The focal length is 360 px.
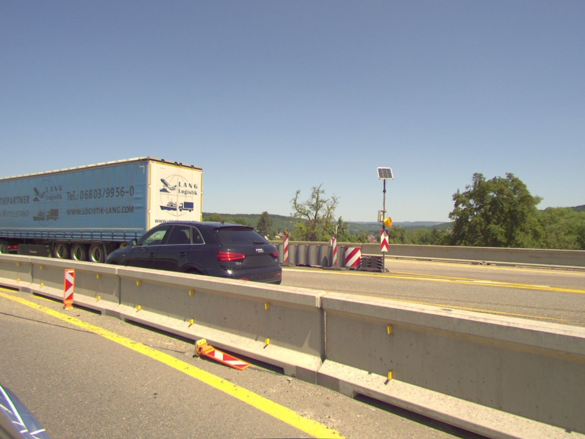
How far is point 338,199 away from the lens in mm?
58618

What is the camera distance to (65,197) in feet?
50.6

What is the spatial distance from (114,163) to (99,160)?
0.56 meters

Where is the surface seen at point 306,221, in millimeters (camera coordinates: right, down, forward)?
(2182, 317, 54878)

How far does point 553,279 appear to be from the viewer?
10.9 metres

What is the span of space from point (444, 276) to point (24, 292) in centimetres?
1122

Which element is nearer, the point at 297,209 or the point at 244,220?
the point at 244,220

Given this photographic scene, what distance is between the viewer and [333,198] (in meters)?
58.1

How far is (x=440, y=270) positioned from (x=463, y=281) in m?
4.41

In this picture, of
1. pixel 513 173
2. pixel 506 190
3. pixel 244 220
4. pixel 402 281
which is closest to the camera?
pixel 244 220

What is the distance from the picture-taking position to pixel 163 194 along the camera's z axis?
12.8 m

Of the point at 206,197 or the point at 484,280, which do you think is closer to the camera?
the point at 484,280

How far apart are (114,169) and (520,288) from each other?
44.7 ft

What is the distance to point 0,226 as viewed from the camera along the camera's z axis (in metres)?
18.5

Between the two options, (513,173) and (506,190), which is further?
(513,173)

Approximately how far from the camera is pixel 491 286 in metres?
9.01

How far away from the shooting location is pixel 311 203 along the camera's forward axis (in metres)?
55.2

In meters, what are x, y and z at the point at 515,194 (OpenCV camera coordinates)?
(29.94, -3.33, 48.49)

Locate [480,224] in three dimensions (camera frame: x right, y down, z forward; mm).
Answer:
(25407, 626, 49009)

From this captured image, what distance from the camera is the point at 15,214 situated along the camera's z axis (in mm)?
17685

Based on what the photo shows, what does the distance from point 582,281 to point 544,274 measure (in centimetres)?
256

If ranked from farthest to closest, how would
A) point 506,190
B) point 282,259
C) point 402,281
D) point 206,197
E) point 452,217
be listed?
point 452,217
point 506,190
point 206,197
point 402,281
point 282,259

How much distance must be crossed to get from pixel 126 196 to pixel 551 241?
179ft
